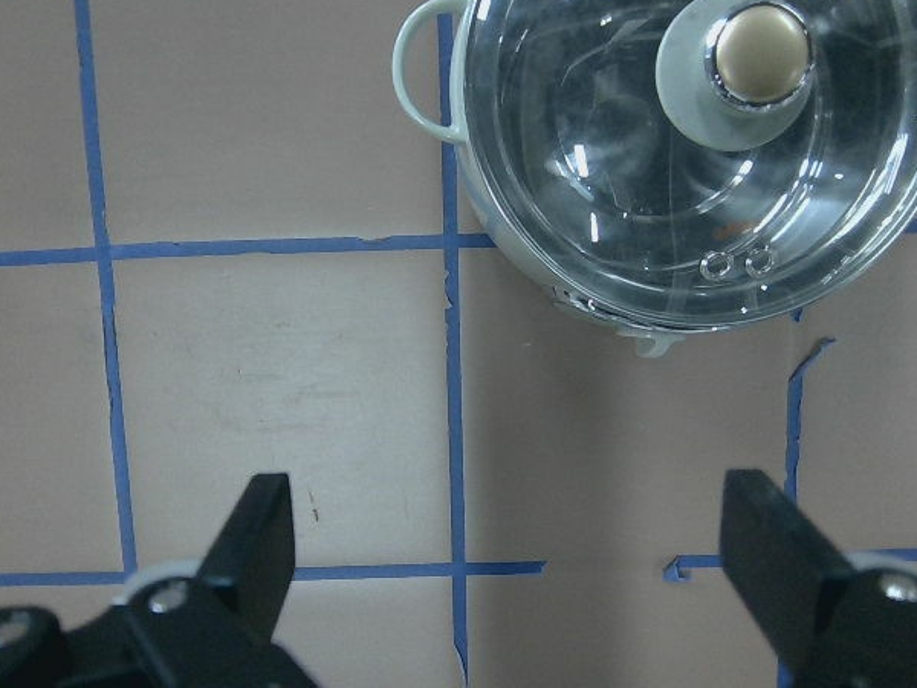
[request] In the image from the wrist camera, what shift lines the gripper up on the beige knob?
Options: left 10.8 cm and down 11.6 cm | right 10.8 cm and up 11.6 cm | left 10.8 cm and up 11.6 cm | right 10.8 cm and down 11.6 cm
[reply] right 10.8 cm and up 11.6 cm
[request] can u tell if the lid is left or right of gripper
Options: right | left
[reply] right
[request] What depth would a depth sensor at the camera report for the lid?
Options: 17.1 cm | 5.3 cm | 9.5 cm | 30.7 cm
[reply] 30.7 cm
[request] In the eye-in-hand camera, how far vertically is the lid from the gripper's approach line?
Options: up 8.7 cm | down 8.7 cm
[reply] up 8.7 cm
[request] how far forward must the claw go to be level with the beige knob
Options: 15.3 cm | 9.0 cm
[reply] 15.3 cm
